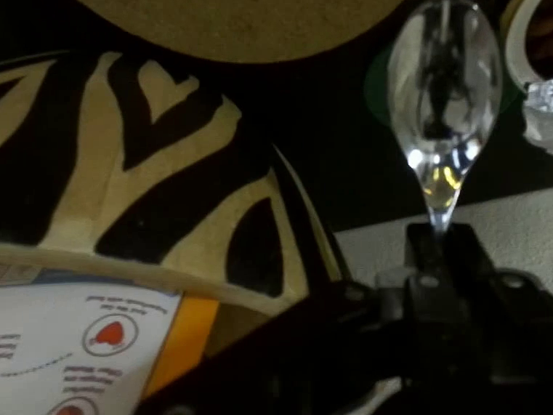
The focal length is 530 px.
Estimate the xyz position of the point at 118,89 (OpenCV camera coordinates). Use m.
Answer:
(-0.064, -0.048, 0.227)

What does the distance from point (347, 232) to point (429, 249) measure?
0.297 meters

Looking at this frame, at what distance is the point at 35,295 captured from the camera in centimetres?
17.6

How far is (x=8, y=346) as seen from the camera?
0.545ft

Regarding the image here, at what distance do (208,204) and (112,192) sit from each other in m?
0.031

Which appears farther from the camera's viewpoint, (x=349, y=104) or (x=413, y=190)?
(x=413, y=190)

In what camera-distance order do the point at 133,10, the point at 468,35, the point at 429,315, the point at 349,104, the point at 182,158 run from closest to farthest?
the point at 429,315
the point at 468,35
the point at 182,158
the point at 133,10
the point at 349,104

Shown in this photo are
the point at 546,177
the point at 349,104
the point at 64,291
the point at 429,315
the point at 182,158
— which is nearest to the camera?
the point at 429,315

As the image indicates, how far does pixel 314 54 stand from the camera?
0.270 metres

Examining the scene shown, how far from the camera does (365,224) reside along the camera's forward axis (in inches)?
16.93

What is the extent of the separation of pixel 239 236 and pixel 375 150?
186 millimetres

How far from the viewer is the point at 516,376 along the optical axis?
3.91 inches

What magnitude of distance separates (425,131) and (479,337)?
77mm

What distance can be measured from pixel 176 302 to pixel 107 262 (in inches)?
1.11

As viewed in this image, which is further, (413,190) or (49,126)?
(413,190)

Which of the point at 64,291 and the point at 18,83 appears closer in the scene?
the point at 64,291

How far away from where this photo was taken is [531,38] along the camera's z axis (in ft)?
0.662

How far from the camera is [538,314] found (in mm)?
104

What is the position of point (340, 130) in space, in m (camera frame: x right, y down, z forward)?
(0.040, -0.048, 0.331)

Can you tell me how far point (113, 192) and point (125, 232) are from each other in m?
0.017

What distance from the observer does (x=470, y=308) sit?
12.9 centimetres

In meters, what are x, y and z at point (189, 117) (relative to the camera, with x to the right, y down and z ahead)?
(-0.036, -0.038, 0.232)

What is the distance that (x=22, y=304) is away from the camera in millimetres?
174
